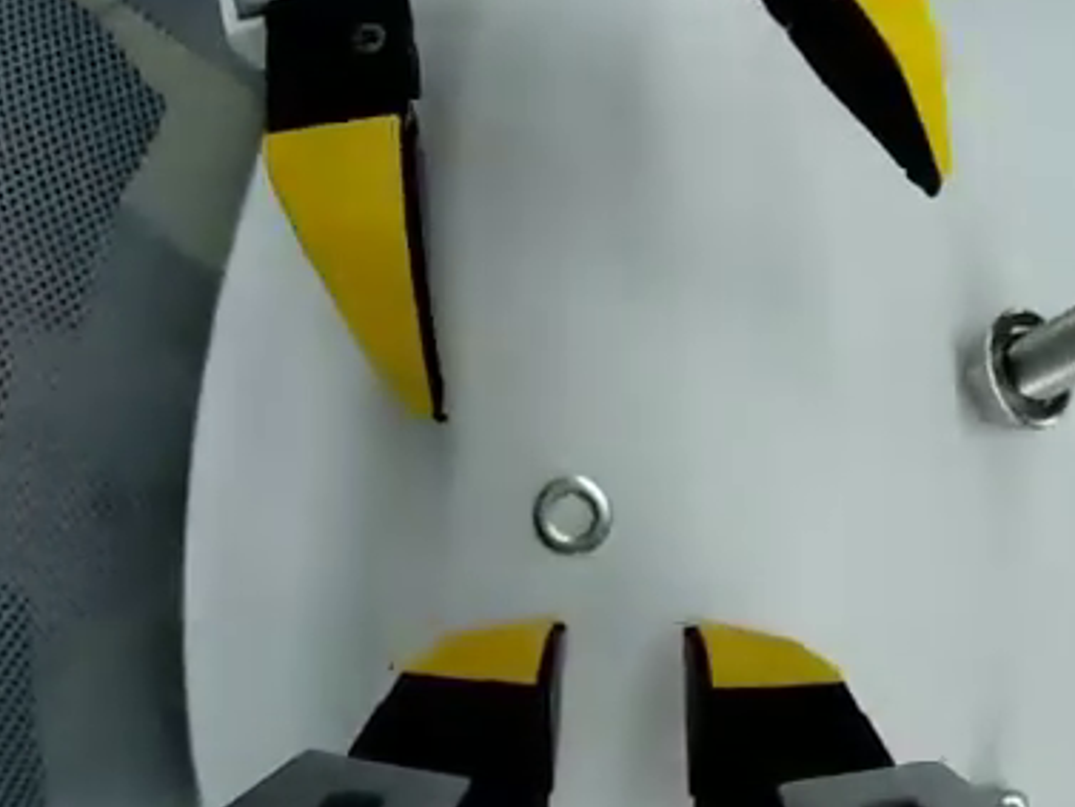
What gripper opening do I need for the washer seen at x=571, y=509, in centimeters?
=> approximately 1.9 centimeters
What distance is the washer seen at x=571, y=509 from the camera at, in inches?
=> approximately 5.8 inches
